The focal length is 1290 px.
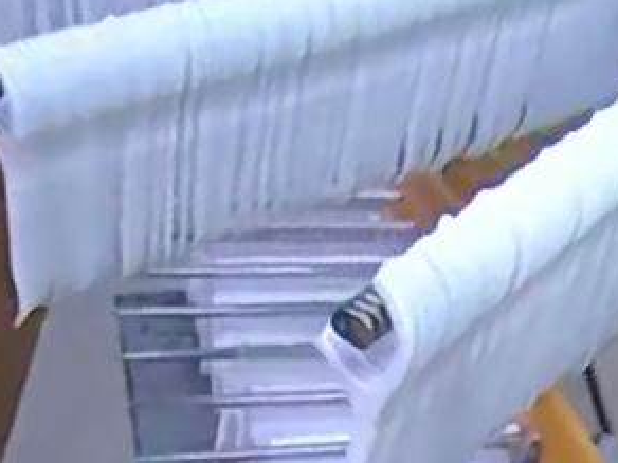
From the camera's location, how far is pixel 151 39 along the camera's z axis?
0.916 feet

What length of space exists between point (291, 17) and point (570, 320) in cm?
9.6

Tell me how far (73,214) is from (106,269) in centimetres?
2.3

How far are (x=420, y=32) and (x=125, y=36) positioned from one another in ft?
0.277

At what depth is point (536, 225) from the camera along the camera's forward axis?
8.83 inches

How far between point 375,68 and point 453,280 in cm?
12.8

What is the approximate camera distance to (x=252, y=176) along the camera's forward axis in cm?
32.5

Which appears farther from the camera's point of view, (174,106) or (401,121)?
(401,121)

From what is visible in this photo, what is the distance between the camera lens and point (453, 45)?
1.110ft

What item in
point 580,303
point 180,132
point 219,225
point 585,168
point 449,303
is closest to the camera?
point 449,303

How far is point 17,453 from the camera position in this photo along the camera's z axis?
0.612 meters

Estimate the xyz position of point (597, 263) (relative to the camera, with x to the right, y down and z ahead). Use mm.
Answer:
(60, 7, 264)

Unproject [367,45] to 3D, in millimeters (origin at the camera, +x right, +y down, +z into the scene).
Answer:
(14, -46, 318)

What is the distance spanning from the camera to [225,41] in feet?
0.960

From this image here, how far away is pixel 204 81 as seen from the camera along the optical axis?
0.964ft

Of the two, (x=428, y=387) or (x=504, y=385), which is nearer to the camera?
(x=428, y=387)

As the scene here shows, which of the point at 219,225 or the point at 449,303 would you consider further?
the point at 219,225

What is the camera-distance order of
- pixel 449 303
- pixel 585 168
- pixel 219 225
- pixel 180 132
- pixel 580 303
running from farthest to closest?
pixel 219 225 > pixel 180 132 > pixel 580 303 > pixel 585 168 > pixel 449 303

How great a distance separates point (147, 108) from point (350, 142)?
0.232ft

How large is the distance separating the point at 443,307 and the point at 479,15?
15.3 cm

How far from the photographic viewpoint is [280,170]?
0.330 meters

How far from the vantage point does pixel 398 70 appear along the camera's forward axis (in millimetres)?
331

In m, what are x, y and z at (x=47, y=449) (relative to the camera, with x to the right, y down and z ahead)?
(-0.120, 0.101, 0.603)
